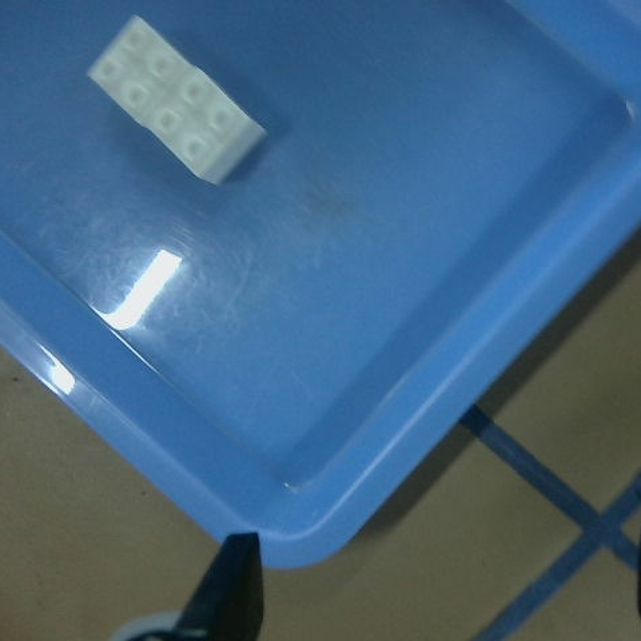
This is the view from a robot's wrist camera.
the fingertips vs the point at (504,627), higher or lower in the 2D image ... Higher.
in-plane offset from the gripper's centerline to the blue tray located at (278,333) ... Left: 66 millimeters; up: 39 millimeters.
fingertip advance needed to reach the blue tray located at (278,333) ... 117 millimeters.
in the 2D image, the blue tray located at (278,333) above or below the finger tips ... Above.
